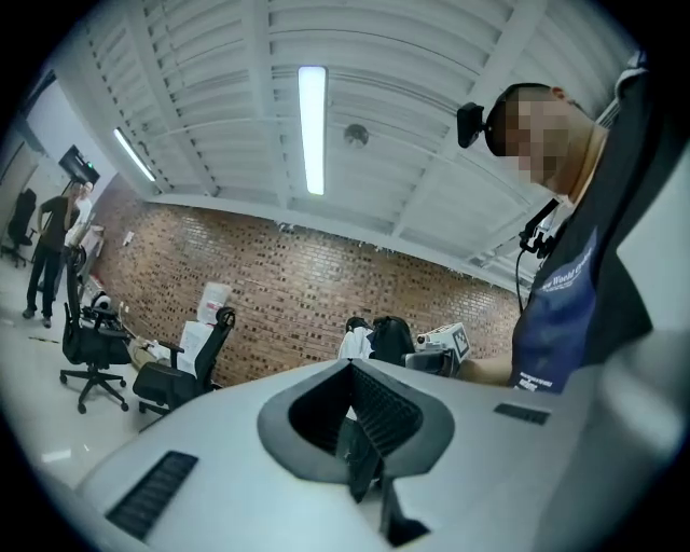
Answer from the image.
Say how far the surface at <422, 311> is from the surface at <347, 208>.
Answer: Around 1807 mm, point to point.
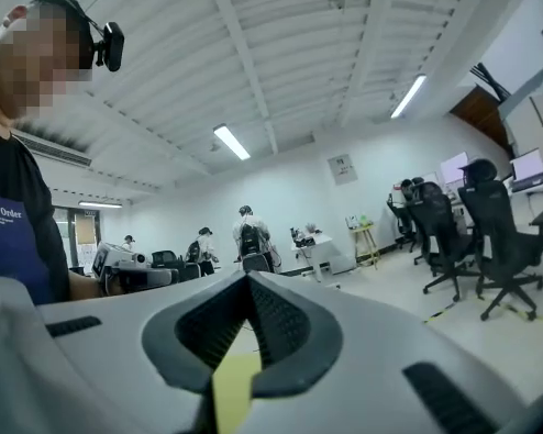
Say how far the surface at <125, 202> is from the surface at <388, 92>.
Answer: Around 7721 mm, point to point.
